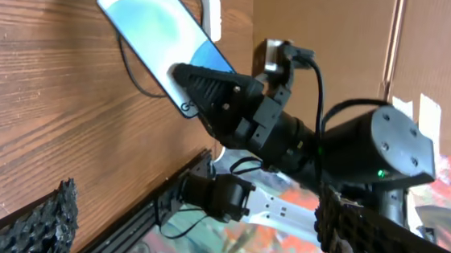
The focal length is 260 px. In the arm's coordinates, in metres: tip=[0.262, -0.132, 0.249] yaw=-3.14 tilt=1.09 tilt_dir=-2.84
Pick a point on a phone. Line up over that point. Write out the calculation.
Phone: at (146, 12)
Spot straight below the gripper: left of the picture
Error right in the picture ≈ 0.148 m
Error up in the picture ≈ 0.098 m
Picture right, in the arm's axes = (cos(yaw), sin(yaw)) = (cos(-3.14), sin(-3.14)) = (-1.000, -0.002)
Picture up, in the arm's axes = (-sin(yaw), cos(yaw)) = (0.002, -1.000)
Move = error right × picture right + error up × picture up = 0.148 × (-1.000, -0.002) + 0.098 × (0.002, -1.000) = (-0.148, -0.098) m
Target = tip + move = (0.262, -0.132) + (-0.148, -0.098) = (0.114, -0.230) m
Distance to move = √((-0.148)² + (-0.098)²) = 0.178 m
Already lined up (within 0.02 m)? 0.178 ≥ 0.02, so no
